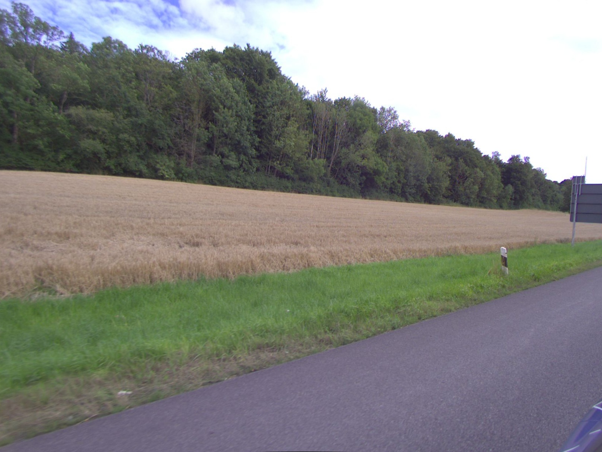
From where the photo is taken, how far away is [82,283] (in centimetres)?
749

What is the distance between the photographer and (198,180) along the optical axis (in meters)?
62.4

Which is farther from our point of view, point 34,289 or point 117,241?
point 117,241

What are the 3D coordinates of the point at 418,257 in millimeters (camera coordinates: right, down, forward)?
(4902, 1253, 15492)

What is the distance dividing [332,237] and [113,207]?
10.4 meters

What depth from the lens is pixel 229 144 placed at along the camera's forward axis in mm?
68749

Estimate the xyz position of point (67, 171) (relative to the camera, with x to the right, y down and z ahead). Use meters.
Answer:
(-30.77, -6.95, 49.46)

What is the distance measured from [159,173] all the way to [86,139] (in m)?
9.96

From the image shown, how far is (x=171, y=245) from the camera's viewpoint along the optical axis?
11857mm

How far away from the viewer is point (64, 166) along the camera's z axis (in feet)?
161

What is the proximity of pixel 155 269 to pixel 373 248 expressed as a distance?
8536 millimetres

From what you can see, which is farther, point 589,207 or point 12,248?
point 589,207

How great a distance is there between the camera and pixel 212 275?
9232mm

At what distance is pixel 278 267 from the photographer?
35.9ft

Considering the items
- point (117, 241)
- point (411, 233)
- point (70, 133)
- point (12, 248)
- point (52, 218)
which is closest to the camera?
point (12, 248)

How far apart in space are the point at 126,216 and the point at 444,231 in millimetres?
20315

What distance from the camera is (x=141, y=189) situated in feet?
113

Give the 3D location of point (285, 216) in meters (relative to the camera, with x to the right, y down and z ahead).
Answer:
(-0.99, -0.57, 23.44)

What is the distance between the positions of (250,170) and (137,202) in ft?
157

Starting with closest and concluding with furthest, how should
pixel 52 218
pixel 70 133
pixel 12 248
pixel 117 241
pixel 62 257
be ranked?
pixel 62 257, pixel 12 248, pixel 117 241, pixel 52 218, pixel 70 133

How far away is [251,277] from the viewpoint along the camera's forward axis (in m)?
9.44

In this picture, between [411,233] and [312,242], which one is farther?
[411,233]

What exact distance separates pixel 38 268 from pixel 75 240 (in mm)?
3239
